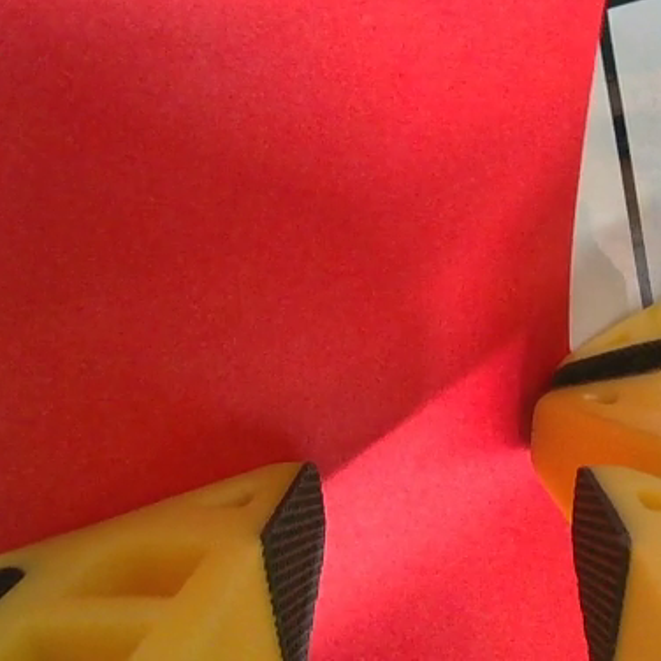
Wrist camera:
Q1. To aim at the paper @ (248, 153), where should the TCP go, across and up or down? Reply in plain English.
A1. Aiming the tool tip at the paper @ (248, 153) without moving forward requires 2.4cm to the left and 4.5cm up.

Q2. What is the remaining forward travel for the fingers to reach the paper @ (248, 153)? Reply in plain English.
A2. In the gripper's forward direction, the gap from the tips to the paper @ (248, 153) measures 1.0cm.

